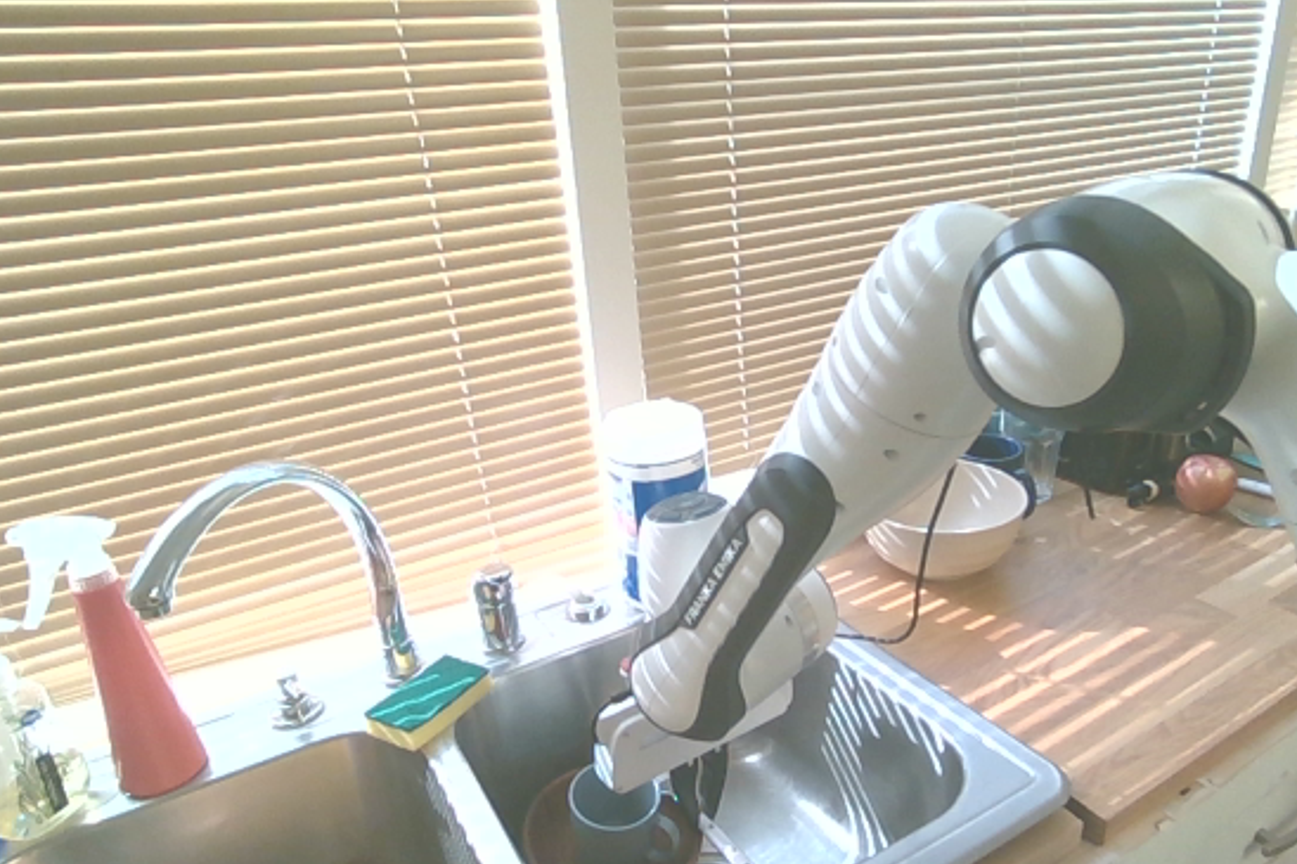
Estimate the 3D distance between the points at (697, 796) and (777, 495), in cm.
43.5
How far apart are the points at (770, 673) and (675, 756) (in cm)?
20.8
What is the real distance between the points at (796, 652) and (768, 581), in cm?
13.5
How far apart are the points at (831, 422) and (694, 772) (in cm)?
44.9
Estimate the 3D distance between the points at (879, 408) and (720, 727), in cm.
26.1
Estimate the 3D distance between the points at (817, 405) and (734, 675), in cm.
19.7
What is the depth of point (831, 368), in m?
0.566
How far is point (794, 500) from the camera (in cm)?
56.7
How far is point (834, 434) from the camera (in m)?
0.565
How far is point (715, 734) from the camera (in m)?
0.664
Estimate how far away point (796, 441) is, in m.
0.579
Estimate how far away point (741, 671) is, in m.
0.642
